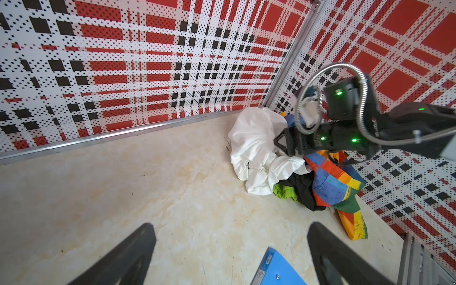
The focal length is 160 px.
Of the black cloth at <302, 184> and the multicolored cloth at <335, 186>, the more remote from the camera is the black cloth.
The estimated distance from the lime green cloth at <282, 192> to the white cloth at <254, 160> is 13.6 cm.
